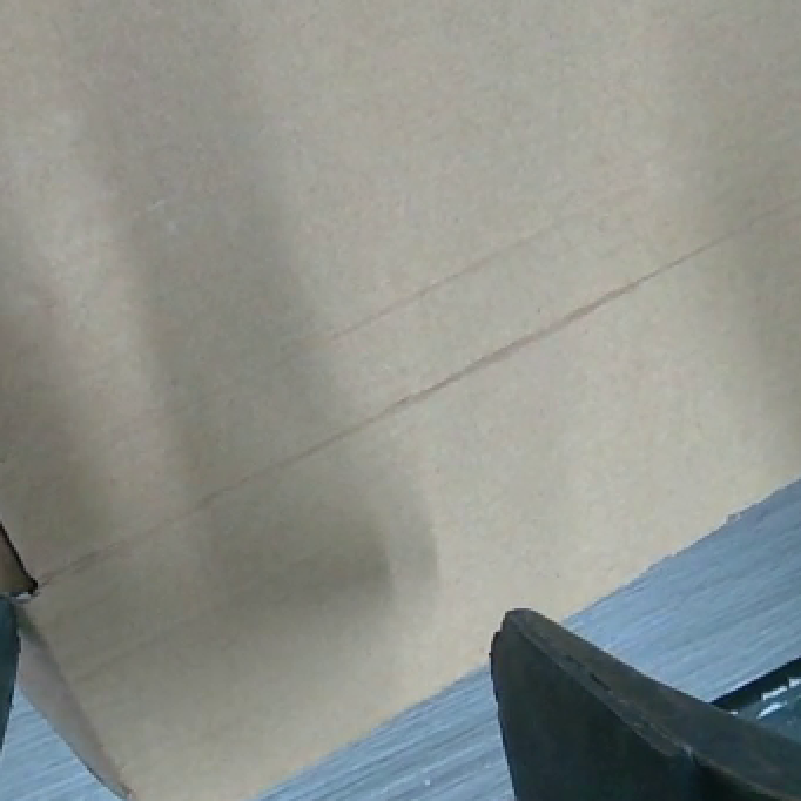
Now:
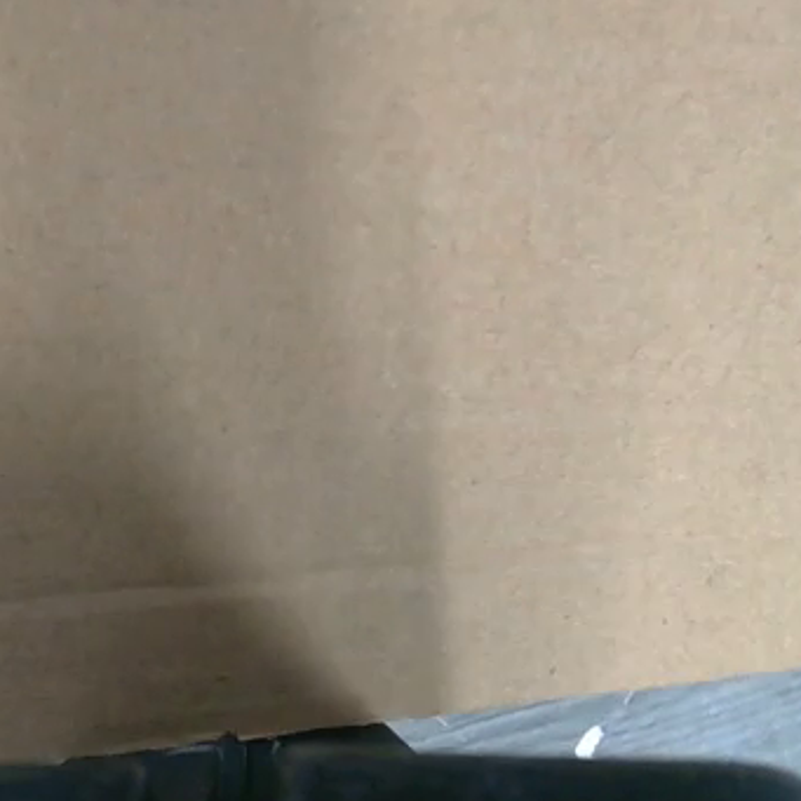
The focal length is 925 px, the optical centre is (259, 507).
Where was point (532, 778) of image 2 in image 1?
on the gripper
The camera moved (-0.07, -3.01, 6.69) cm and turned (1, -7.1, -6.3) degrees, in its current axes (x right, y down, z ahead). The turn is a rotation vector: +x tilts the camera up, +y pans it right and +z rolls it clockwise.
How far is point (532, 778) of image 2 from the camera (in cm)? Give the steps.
Same point in image 1: it moves with the camera, so can't triangulate
Estimated depth: about 3.5 cm
